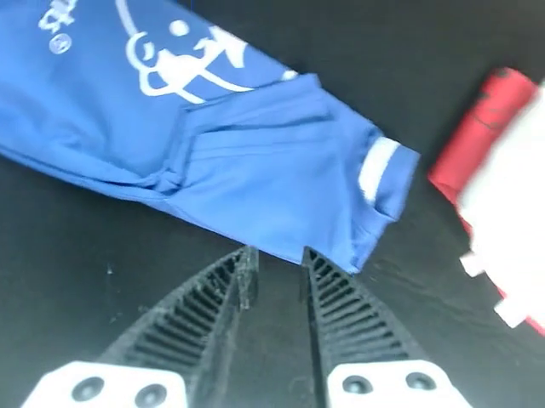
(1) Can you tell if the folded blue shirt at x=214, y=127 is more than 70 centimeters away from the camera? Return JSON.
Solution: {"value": false}
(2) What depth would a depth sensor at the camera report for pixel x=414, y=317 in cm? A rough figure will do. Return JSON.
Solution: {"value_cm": 30}
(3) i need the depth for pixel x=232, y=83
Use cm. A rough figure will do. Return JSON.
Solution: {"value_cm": 28}
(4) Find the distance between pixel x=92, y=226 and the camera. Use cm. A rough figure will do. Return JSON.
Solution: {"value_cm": 28}
